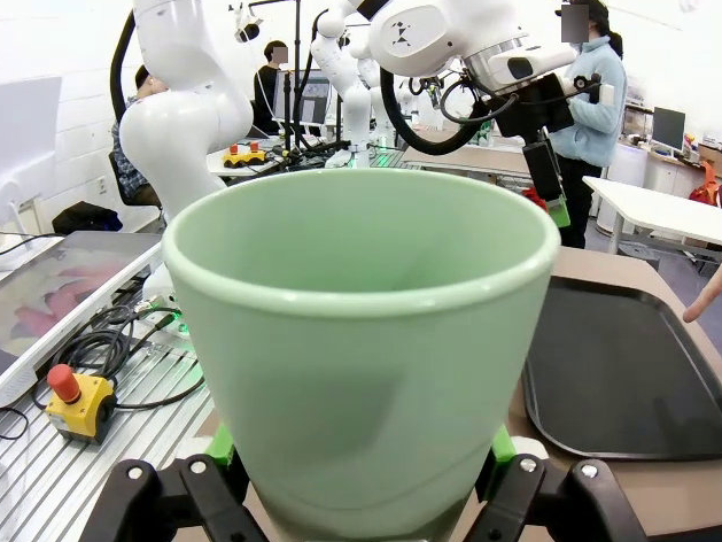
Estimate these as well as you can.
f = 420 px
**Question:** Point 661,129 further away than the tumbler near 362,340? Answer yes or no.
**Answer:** yes

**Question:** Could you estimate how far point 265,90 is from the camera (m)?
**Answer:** roughly 3.515 m

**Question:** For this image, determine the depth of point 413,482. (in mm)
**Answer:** roughly 75 mm

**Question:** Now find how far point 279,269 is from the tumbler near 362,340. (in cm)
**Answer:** roughly 6.9 cm

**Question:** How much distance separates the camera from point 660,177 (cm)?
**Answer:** roughly 306.2 cm

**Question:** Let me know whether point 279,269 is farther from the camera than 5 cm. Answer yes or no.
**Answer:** yes

